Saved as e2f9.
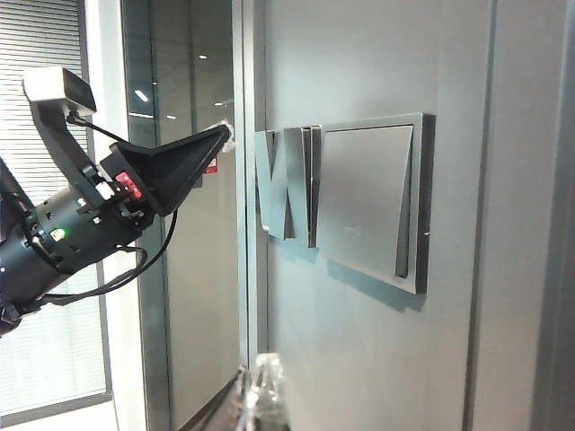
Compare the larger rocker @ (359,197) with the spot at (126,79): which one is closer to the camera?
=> the larger rocker @ (359,197)
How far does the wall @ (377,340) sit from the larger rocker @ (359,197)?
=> around 85 mm
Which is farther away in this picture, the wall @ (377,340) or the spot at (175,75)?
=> the spot at (175,75)
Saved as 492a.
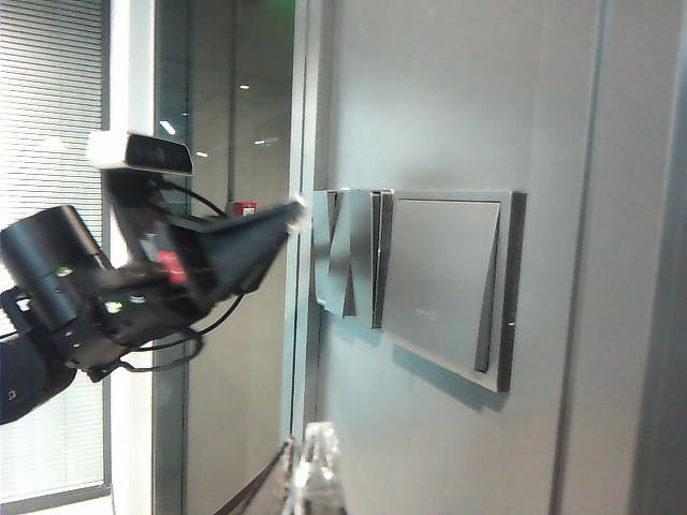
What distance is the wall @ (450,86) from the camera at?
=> around 254 mm
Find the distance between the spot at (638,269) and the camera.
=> around 161 mm
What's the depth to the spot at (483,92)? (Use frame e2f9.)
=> around 166 mm
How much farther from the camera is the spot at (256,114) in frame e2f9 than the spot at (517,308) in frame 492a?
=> 166 mm
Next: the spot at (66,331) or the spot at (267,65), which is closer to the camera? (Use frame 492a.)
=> the spot at (66,331)
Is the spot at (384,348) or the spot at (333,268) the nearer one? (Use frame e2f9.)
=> the spot at (384,348)
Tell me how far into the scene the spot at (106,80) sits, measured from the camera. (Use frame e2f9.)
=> around 1525 mm
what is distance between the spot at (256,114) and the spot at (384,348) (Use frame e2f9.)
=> around 233 mm
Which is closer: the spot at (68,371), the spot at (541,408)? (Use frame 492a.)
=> the spot at (541,408)
